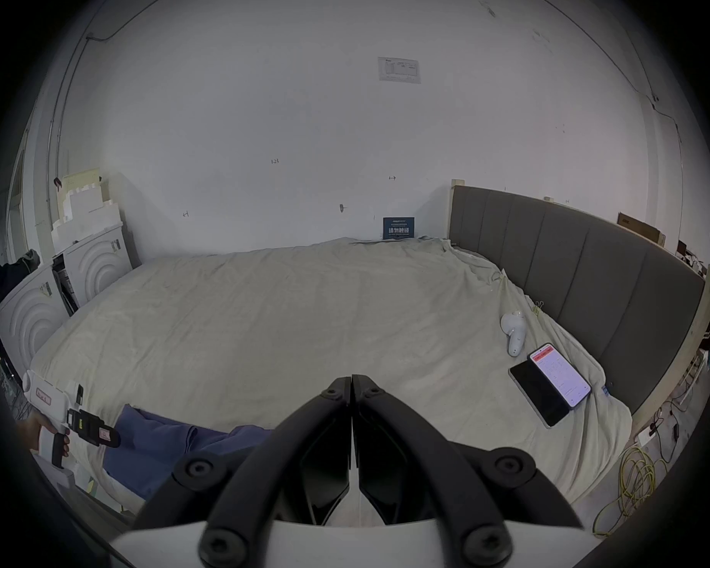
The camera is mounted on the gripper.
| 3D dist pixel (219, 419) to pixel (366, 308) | 418 millimetres. |
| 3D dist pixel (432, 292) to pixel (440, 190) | 769 millimetres. |
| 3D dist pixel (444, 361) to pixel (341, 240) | 875 millimetres. |
